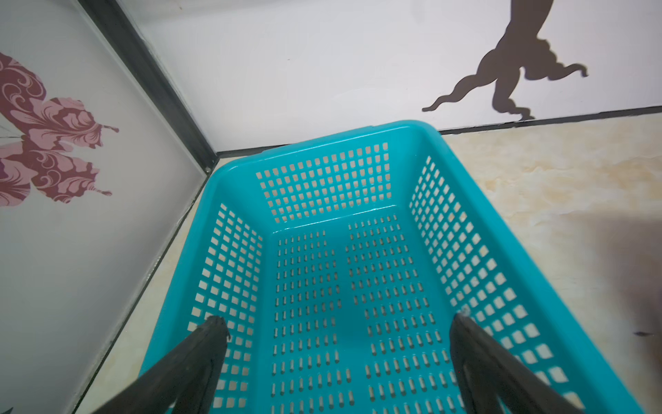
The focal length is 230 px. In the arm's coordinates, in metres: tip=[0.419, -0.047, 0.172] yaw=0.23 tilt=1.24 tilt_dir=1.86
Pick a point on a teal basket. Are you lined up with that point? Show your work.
Teal basket: at (412, 128)
Spot straight below the gripper: (363, 388)
Offset right in the image ~ 0.085 m
Offset up in the image ~ 0.208 m
Image right, in the arm's axes = (cos(yaw), sin(yaw)) = (cos(0.23), sin(0.23)) = (0.974, 0.228)
Image up, in the arm's axes = (-sin(yaw), cos(yaw)) = (-0.228, 0.974)
Move = offset right * image right + offset up * image up = 0.085 * (0.974, 0.228) + 0.208 * (-0.228, 0.974) = (0.035, 0.222) m
Goal = tip + move = (0.419, -0.047) + (0.035, 0.222) = (0.454, 0.175) m
Length of the move = sqrt(0.035**2 + 0.222**2) = 0.225 m
Lined up (within 0.02 m)? 0.225 >= 0.02, so no
